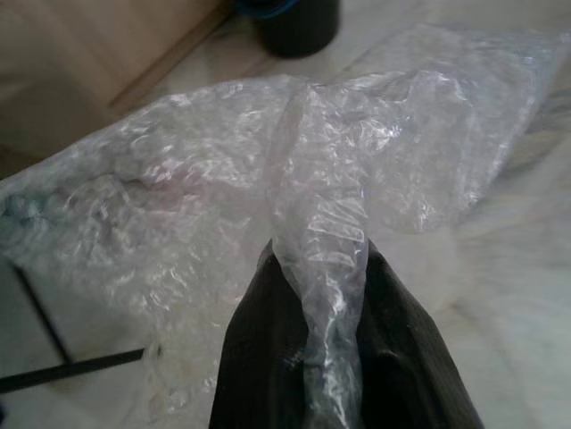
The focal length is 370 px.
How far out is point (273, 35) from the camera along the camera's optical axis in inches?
35.34

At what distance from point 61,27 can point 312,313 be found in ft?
3.284

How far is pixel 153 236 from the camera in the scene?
0.448ft

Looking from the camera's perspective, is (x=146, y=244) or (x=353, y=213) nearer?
(x=353, y=213)

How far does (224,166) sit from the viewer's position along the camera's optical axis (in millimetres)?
125

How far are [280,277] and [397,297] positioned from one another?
0.78 inches

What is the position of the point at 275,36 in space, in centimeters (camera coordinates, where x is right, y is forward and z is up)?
(-3.2, 89.7, 43.8)

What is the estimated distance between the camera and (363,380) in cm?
6.1

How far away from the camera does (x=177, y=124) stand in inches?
5.16

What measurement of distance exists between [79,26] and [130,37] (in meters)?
0.107

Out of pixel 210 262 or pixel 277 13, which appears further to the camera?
pixel 277 13

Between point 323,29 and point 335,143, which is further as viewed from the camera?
point 323,29

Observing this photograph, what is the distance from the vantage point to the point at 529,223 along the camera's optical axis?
0.844 metres

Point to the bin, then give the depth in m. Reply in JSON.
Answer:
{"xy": [300, 22], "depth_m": 0.853}

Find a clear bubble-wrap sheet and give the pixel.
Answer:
(294, 170)

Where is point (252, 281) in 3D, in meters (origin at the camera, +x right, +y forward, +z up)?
(-0.006, 0.065, -0.012)

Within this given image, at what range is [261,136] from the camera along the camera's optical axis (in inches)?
4.79

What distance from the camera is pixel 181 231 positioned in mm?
135

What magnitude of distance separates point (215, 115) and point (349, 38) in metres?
0.934
